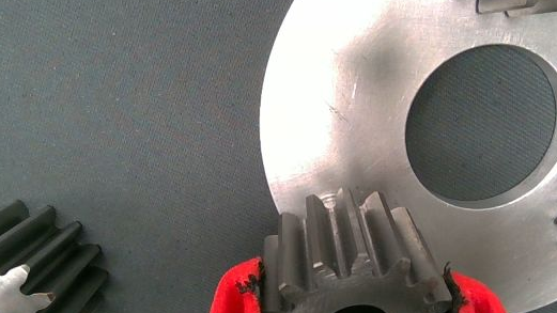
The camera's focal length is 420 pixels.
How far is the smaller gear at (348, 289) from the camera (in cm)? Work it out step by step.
True span: about 3.6 cm
Opposite edges: (263, 310), (436, 268)
Span in pixels = sqrt((436 - 263)^2 + (310 - 268)^2) = 178 px
Depth = focal length * true span / span in pixels = 420 * 3.6 / 178 = 8.5 cm
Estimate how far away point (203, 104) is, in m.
0.13
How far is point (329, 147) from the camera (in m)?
0.13
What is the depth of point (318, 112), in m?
0.12
